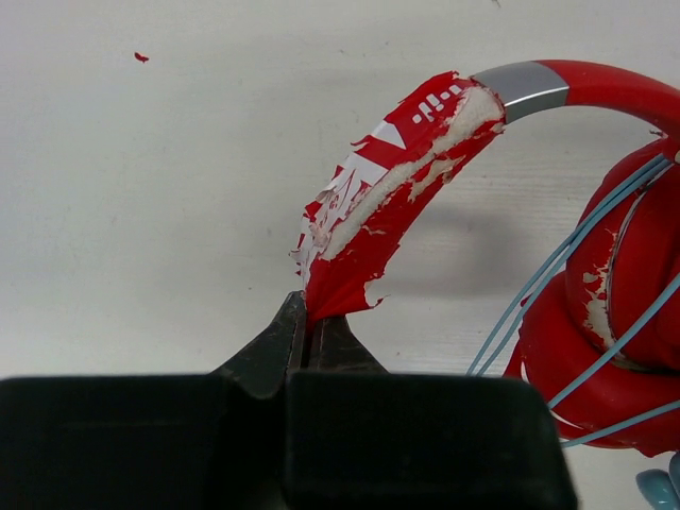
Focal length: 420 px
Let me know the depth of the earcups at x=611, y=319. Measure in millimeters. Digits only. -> 146
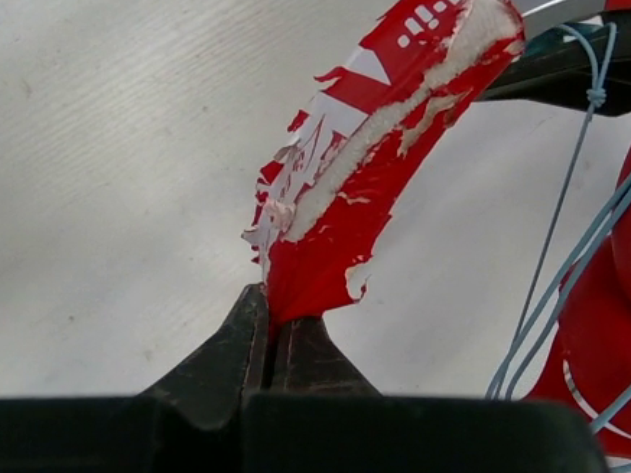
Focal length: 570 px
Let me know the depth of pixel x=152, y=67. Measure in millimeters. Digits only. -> 298
